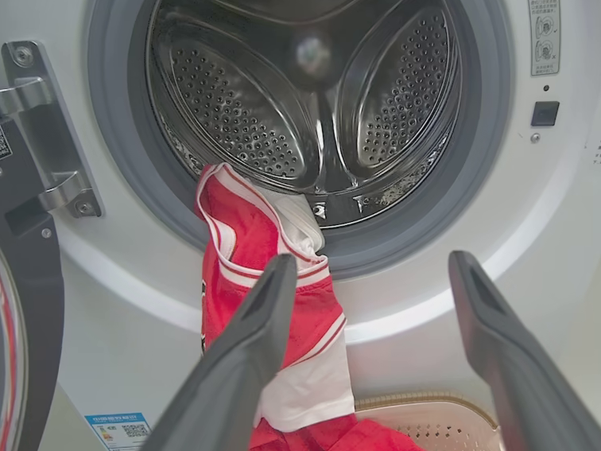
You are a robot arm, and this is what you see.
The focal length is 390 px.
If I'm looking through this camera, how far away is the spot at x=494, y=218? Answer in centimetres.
34.1
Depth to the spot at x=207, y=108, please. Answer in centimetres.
36.4
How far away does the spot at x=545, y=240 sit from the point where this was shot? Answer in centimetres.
34.7
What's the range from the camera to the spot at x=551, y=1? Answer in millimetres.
253
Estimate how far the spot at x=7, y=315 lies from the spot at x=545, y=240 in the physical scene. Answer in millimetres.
404
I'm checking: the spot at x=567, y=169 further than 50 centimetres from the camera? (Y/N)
N
